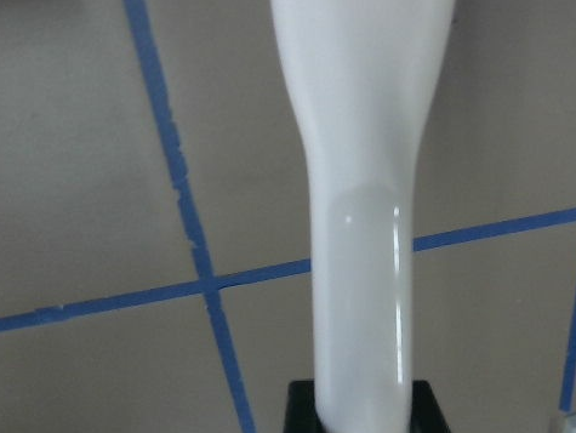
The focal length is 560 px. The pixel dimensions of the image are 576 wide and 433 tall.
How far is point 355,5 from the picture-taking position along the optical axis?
0.346 ft

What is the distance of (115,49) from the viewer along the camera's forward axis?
0.283 meters

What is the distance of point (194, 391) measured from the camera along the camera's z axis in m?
0.403

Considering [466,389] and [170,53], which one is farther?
[466,389]

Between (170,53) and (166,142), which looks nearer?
(170,53)

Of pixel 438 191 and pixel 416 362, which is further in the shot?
pixel 416 362

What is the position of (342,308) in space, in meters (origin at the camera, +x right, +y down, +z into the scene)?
(0.012, 0.020, 0.121)

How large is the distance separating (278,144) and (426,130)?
0.085m

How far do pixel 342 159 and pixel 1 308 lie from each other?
1.027 ft

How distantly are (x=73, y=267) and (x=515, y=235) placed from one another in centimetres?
27.8

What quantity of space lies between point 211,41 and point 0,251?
17.6 cm

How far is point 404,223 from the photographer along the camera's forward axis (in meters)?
0.119

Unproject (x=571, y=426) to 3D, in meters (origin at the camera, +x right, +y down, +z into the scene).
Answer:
(0.236, 0.175, 0.454)

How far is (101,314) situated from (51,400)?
0.086 metres

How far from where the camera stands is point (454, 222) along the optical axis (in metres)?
0.349

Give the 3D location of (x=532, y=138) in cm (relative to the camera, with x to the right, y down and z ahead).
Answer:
(14.5, -4.6, 32.3)

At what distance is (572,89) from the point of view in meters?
0.310

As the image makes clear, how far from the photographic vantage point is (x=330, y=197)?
0.118 metres

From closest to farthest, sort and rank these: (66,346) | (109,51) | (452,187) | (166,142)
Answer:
(109,51)
(166,142)
(452,187)
(66,346)

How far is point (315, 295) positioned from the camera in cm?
12.5

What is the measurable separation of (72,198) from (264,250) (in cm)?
11.4

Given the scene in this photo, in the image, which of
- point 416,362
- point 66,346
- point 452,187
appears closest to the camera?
point 452,187

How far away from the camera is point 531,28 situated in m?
0.291
